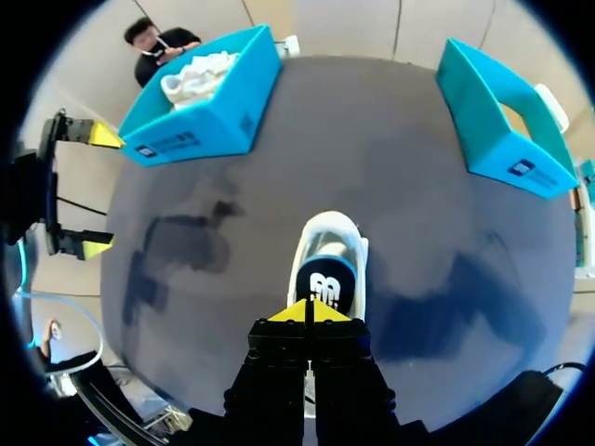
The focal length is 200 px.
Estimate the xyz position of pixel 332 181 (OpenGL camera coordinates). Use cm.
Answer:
(3.4, 7.2, -29.5)

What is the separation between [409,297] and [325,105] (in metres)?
0.37

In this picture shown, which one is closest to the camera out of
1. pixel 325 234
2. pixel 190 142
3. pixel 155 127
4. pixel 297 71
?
pixel 325 234

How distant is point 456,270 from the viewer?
0.24 m

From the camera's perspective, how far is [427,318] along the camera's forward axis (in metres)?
0.24

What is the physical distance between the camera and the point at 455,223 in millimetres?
254

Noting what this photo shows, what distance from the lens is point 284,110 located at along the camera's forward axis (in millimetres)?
338

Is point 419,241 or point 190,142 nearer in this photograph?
point 419,241

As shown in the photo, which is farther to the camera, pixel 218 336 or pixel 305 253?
pixel 218 336

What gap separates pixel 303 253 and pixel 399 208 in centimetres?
17.1

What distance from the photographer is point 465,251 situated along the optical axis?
24.4 cm

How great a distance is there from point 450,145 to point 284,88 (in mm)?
365

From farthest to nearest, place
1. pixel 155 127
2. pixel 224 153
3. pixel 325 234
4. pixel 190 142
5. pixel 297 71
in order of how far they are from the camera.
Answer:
pixel 297 71 → pixel 224 153 → pixel 190 142 → pixel 155 127 → pixel 325 234

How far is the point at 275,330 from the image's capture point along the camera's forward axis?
0.08m

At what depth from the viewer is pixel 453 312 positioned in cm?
23.0

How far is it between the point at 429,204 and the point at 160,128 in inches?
18.53

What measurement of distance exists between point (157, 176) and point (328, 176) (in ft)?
1.37

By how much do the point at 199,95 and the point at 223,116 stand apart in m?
0.26

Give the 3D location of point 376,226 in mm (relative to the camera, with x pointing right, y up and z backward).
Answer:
(95, 3, -273)

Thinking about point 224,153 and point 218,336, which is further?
point 224,153

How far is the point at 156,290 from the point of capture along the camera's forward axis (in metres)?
0.31

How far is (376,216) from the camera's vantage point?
0.28 meters

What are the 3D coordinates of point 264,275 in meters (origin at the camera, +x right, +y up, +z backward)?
(-0.069, -0.071, -0.282)
